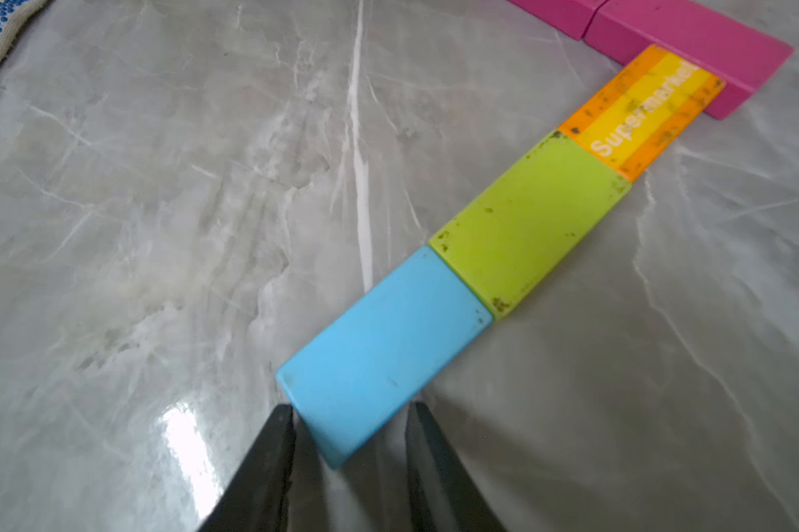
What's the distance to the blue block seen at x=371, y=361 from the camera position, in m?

0.094 metres

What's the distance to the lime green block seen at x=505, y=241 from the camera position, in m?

0.103 metres

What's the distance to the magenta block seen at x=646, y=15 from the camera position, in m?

0.135 metres

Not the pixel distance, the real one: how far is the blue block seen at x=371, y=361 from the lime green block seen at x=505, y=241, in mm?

52 millimetres

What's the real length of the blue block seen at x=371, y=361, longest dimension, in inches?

2.3 inches

